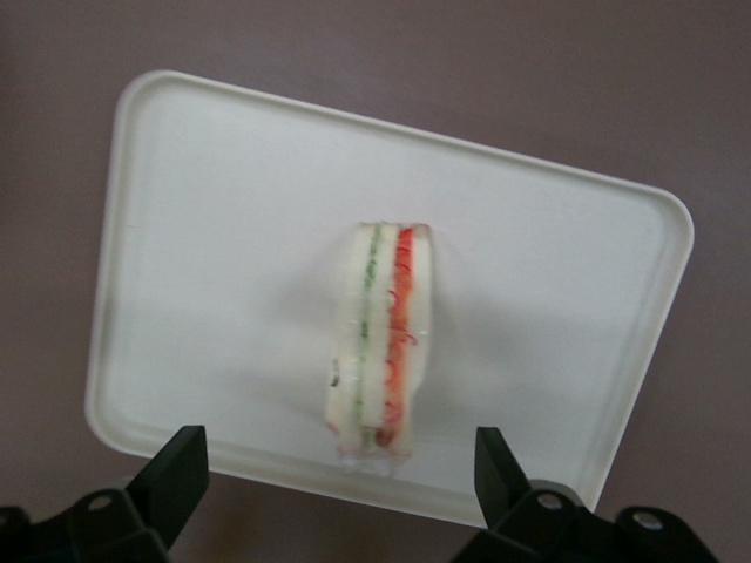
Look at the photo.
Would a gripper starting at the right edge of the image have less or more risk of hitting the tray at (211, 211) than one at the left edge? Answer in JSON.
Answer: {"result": "less"}
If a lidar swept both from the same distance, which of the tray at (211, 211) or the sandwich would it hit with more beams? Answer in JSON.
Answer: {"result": "the tray"}
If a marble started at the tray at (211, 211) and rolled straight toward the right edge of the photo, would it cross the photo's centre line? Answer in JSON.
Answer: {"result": "yes"}
